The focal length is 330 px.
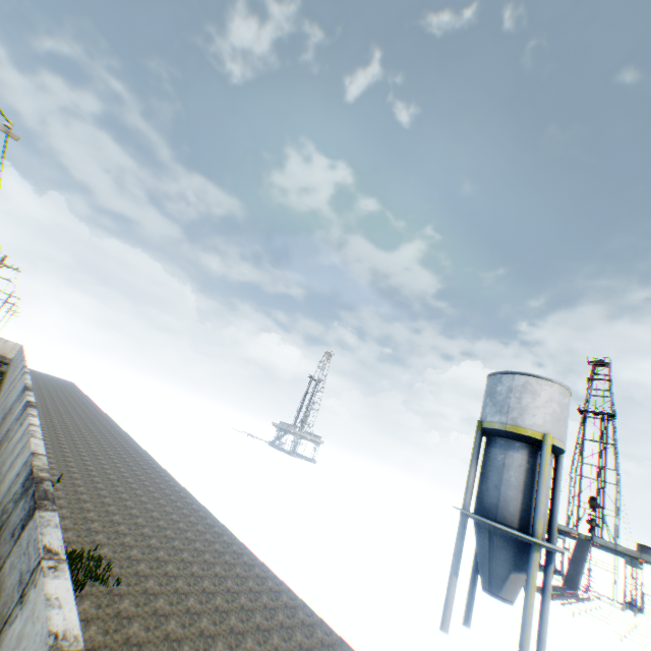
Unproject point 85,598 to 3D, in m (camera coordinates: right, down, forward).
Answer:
(-6.29, 7.17, 8.55)

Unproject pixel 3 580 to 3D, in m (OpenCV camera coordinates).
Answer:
(-3.42, 2.71, 3.46)

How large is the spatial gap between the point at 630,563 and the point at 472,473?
4637cm

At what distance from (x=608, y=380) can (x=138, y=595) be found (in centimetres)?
7000

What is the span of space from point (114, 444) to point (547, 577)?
30.5m

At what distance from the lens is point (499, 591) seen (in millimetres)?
14906

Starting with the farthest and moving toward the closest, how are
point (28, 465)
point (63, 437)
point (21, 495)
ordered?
point (63, 437)
point (28, 465)
point (21, 495)

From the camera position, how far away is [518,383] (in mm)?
17344

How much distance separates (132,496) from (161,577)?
7.66 metres

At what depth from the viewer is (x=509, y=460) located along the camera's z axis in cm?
1638

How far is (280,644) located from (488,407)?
14278 mm

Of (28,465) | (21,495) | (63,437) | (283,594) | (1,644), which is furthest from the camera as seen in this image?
(63,437)

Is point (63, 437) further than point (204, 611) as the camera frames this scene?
Yes

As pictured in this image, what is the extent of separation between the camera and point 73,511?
1301 centimetres

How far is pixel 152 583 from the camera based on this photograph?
404 inches

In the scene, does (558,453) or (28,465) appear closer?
(28,465)

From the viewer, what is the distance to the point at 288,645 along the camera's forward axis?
9742 mm

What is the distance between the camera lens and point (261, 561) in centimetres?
1491

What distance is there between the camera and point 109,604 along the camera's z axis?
28.3ft

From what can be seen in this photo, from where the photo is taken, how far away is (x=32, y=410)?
895 cm

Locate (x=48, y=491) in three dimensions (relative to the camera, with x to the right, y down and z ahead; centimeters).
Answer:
(-377, 226, 443)

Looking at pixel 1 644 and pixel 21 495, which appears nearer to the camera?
pixel 1 644

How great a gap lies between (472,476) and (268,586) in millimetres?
11161
